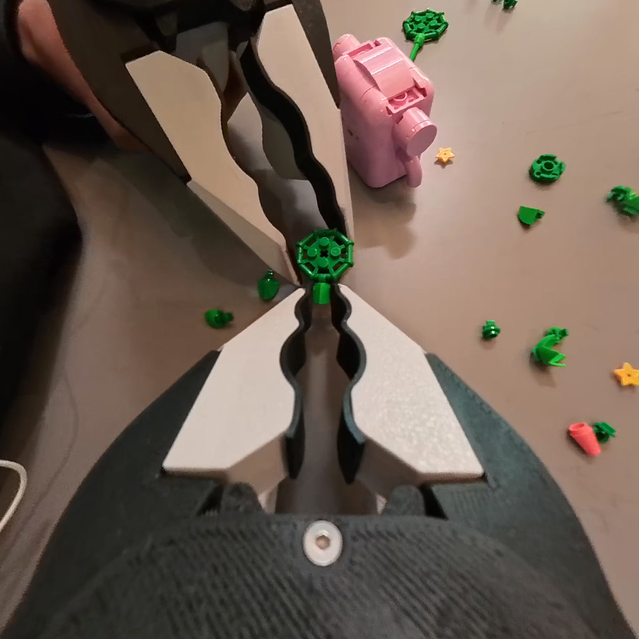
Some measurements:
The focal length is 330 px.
Query: what is distance of pixel (387, 341) to the camera
Result: 98 millimeters
Query: Give the depth of pixel (205, 485) relative to the camera.
Result: 62 millimeters
Query: Checking: how far is pixel (387, 341) from pixel (82, 11)?
Result: 143 millimeters
Query: Tell me how far into the scene pixel (141, 388) sits, measured from the camera.
Result: 168 millimeters
Query: how far away is pixel (82, 11) from the camera in this shot
Result: 105 millimeters
